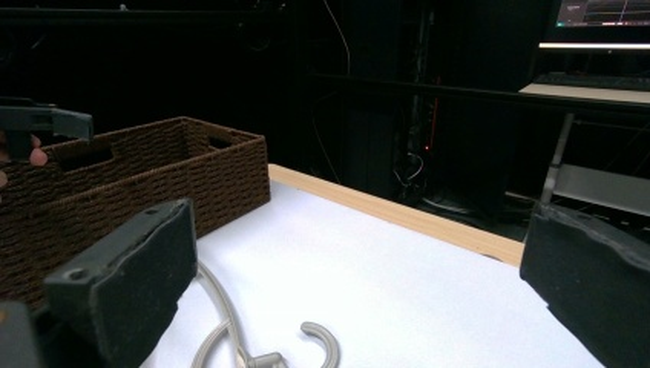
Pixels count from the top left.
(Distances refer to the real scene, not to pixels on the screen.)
dist pixel <609, 97> to pixel <394, 57> - 775 millimetres
spatial distance pixel <235, 321> to pixel <508, 250> - 393 millimetres
depth to pixel <336, 62> - 1600 millimetres
distance from camera to pixel <508, 250> - 489 millimetres
